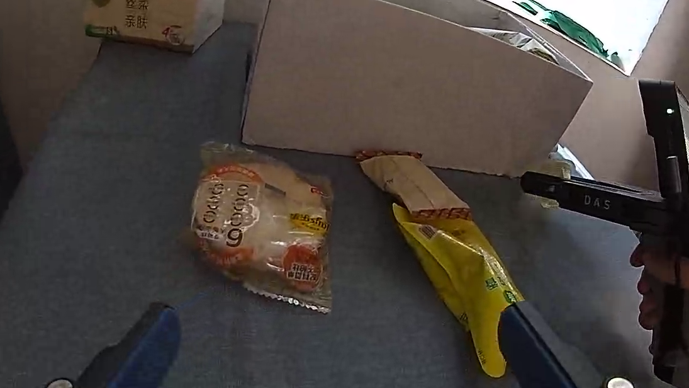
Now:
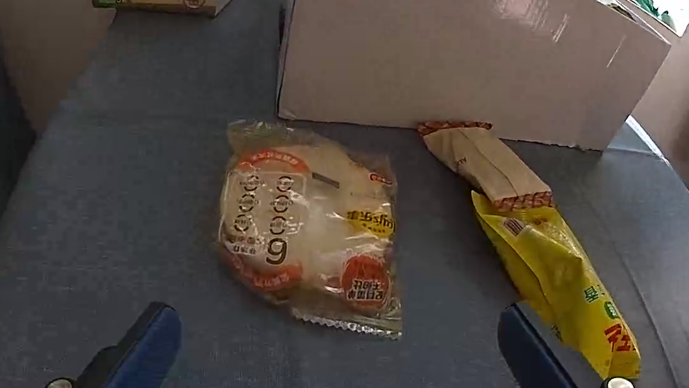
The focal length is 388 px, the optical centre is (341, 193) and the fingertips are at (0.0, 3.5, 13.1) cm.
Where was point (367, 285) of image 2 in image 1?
[303, 268]
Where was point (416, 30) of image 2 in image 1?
[356, 76]
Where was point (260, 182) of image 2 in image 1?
[224, 188]
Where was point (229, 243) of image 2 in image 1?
[198, 230]
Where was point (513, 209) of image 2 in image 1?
[429, 219]
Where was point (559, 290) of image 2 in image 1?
[466, 282]
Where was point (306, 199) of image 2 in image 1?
[259, 203]
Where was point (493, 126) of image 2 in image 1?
[423, 156]
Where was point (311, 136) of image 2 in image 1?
[267, 158]
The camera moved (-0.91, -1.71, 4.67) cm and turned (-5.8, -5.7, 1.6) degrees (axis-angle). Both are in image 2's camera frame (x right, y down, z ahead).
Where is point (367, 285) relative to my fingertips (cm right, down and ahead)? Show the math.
In image 1: (303, 268)
Lens distortion: small
Without the rotation = (303, 268) rotated by (5.8, 5.7, -1.6) degrees = (344, 228)
Shift in y = 228 - 285 = -57 px
Pixels from centre = 228 - 193 = 35 px
Depth = (focal length * move down - pixels from centre * move ahead) / shift = (388 * (-1.71) - 35 * 4.67) / (-57) = (-663.48 - 163.45) / (-57) = -826.93 / (-57) = 14.5 cm
Right of the camera = (x - centre x) * depth / focal length = (367 - 341) * 14.5 / 388 = 1.0 cm
Down from the camera = (y - centre y) * depth / focal length = (285 - 193) * 14.5 / 388 = 3.4 cm
From the fingertips = (right, down, depth) - fingertips = (1.0, 3.4, 14.5) - (0.0, 3.5, 13.1) = (1.0, -0.1, 1.4) cm
Between the fingers? maybe
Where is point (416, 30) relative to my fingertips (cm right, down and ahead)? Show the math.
In image 1: (356, 76)
Lens distortion: too large to triangulate
Estimated depth ~ 18.5 cm
Right of the camera ~ 3.9 cm
Down from the camera ~ -8.4 cm
From the fingertips = (right, down, depth) - fingertips = (3.9, -8.4, 18.5) - (0.0, 3.5, 13.1) = (3.9, -11.9, 5.4) cm
Between the fingers? no
